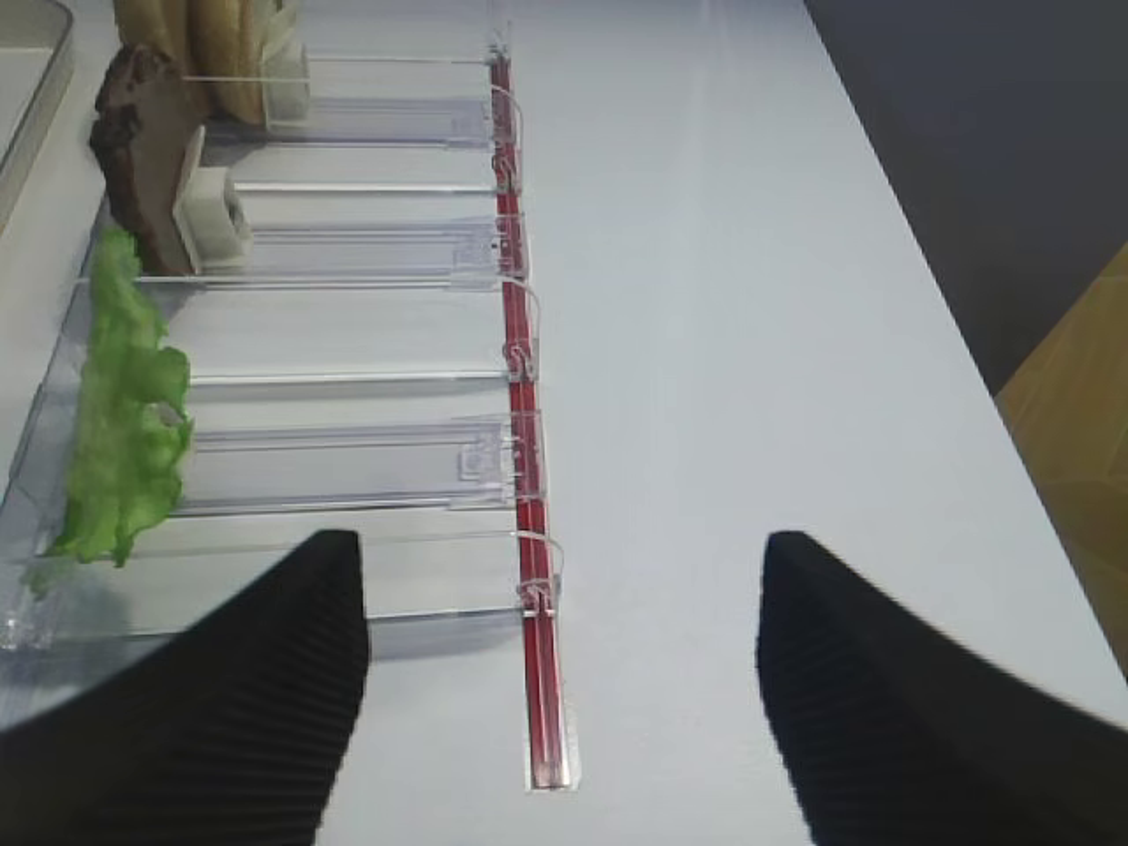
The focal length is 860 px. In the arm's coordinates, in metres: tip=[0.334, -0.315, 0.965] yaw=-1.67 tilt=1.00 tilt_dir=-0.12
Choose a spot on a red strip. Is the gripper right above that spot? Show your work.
Red strip: pixel (541, 665)
Where the gripper would land: (547, 838)
Offset right in the picture ~ -0.002 m
Offset up in the picture ~ 0.052 m
Picture right, in the arm's axes = (cos(yaw), sin(yaw)) = (cos(-1.67), sin(-1.67)) = (-0.099, -0.995)
Picture up, in the arm's axes = (-sin(yaw), cos(yaw)) = (0.995, -0.099)
Move = offset right * picture right + offset up * picture up = -0.002 * (-0.099, -0.995) + 0.052 * (0.995, -0.099) = (0.052, -0.003) m
Goal = tip + move = (0.334, -0.315) + (0.052, -0.003) = (0.386, -0.318) m
Distance to move = sqrt(0.052**2 + (-0.003)**2) = 0.052 m
Lined up (within 0.02 m)? 0.052 >= 0.02, so no
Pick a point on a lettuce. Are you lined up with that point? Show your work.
Lettuce: pixel (134, 427)
Where the gripper would land: (547, 838)
Offset right in the picture ~ -0.118 m
Offset up in the picture ~ 0.092 m
Picture right, in the arm's axes = (cos(yaw), sin(yaw)) = (cos(-1.67), sin(-1.67)) = (-0.099, -0.995)
Picture up, in the arm's axes = (-sin(yaw), cos(yaw)) = (0.995, -0.099)
Move = offset right * picture right + offset up * picture up = -0.118 * (-0.099, -0.995) + 0.092 * (0.995, -0.099) = (0.103, 0.108) m
Goal = tip + move = (0.334, -0.315) + (0.103, 0.108) = (0.437, -0.207) m
Distance to move = sqrt(0.103**2 + 0.108**2) = 0.149 m
Lined up (within 0.02 m)? 0.149 >= 0.02, so no
